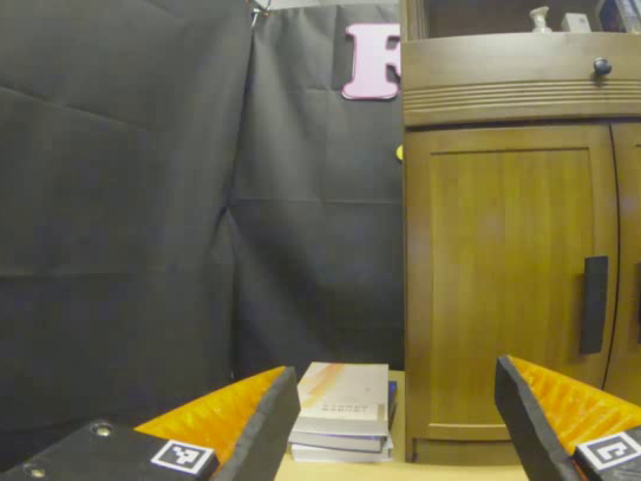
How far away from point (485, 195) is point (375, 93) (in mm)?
998

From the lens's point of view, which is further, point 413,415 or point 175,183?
point 175,183

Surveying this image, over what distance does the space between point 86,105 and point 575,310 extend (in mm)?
1216

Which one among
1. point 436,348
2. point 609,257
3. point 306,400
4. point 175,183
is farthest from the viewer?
point 175,183

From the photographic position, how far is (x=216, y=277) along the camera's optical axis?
1.25 meters

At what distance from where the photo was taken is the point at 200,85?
3.946 ft

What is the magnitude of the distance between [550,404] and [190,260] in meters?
1.17

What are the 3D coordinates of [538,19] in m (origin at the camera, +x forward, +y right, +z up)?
(0.644, 0.508, 0.593)

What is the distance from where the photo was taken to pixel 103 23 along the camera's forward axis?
2.762 ft

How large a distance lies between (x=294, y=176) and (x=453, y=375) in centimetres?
97.9

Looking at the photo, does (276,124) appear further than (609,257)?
Yes

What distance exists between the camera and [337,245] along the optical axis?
1272mm

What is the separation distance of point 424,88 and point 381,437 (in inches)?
26.85

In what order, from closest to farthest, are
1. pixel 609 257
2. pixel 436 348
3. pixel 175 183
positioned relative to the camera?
pixel 609 257, pixel 436 348, pixel 175 183

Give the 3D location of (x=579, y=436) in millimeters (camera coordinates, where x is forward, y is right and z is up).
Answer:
(81, 72, -73)

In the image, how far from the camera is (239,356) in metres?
1.34

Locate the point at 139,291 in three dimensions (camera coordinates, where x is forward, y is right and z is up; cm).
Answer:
(101.0, -52.8, -18.2)

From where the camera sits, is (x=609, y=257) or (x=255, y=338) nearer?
(x=609, y=257)

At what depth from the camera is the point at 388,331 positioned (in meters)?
1.25

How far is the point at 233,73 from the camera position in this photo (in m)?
1.34

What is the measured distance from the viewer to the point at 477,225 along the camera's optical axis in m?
0.47

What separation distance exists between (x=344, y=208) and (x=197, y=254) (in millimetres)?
519

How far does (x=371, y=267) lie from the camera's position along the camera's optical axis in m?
1.25
